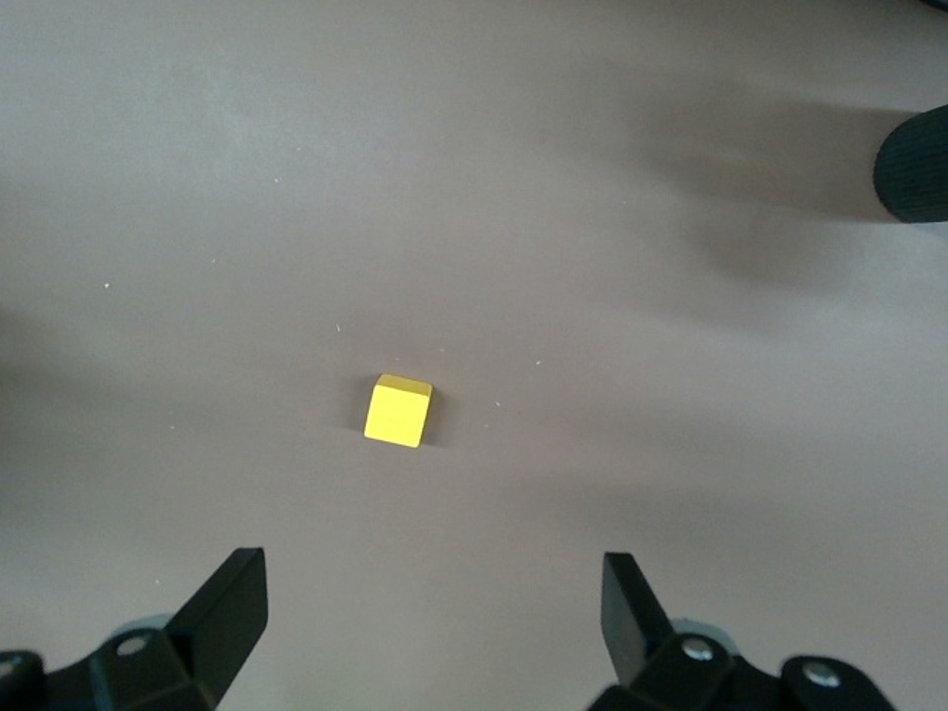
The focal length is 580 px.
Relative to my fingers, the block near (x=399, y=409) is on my left.
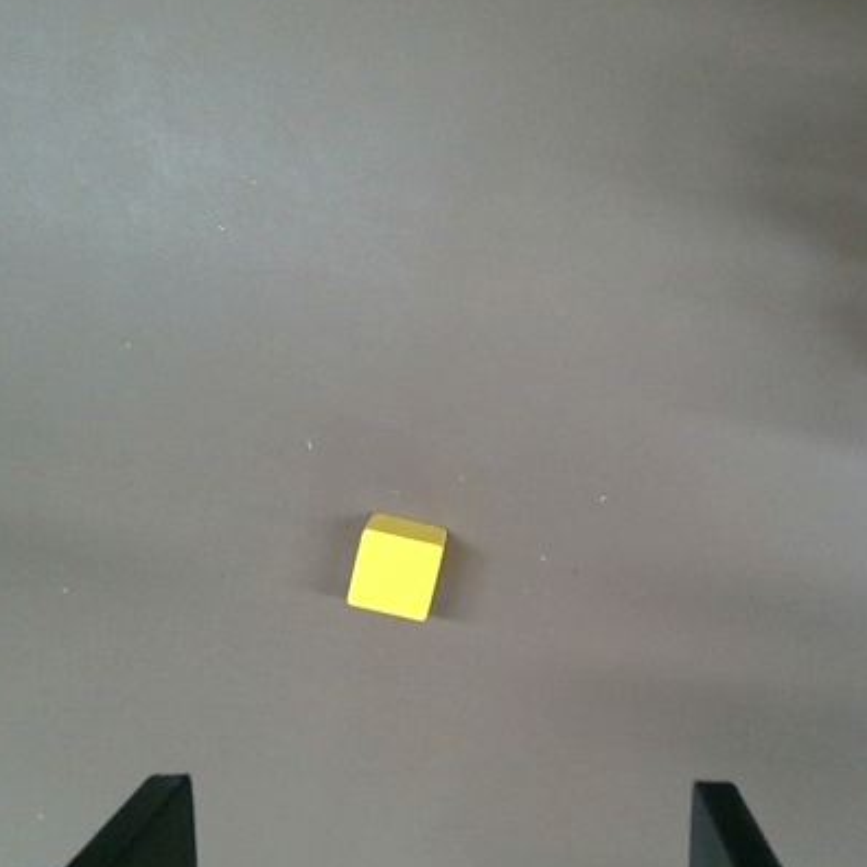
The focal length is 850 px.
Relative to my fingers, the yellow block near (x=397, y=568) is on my left.
